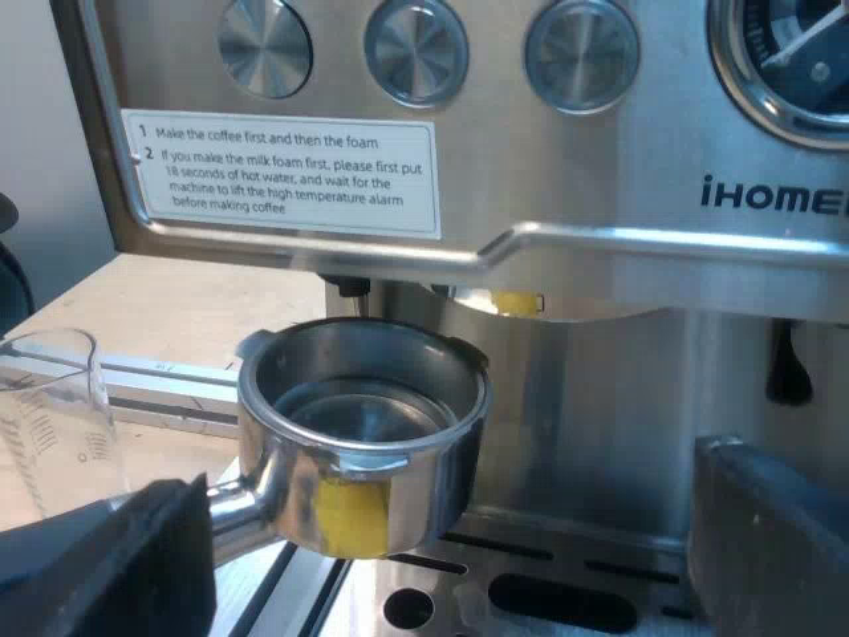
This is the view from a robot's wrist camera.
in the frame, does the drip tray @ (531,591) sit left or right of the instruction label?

right

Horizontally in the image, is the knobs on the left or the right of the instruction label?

right

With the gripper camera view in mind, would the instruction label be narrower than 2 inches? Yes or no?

Yes

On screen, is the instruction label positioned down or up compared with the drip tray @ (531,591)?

up

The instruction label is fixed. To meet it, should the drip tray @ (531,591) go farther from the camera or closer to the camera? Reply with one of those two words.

closer

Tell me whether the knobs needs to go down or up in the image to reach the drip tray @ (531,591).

down

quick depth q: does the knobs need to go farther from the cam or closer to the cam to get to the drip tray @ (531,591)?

farther

